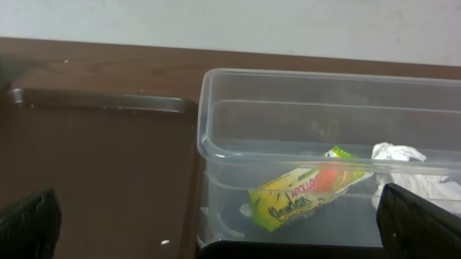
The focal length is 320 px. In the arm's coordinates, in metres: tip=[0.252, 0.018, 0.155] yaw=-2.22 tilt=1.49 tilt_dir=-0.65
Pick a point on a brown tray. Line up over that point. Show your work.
Brown tray: pixel (99, 146)
Spot straight below the gripper: below the picture
Error right in the picture ≈ -0.127 m
Error up in the picture ≈ 0.225 m
Picture right, in the arm's axes = (cos(yaw), sin(yaw)) = (cos(-2.22), sin(-2.22)) = (-0.605, -0.797)
Picture up, in the arm's axes = (-sin(yaw), cos(yaw)) = (0.797, -0.605)
Move = error right × picture right + error up × picture up = -0.127 × (-0.605, -0.797) + 0.225 × (0.797, -0.605) = (0.256, -0.035) m
Target = tip + move = (0.252, 0.018) + (0.256, -0.035) = (0.508, -0.017) m
Length of the move = √(0.256² + (-0.035)²) = 0.258 m
Lined up before moving (within 0.02 m)? 0.258 ≥ 0.02, so no
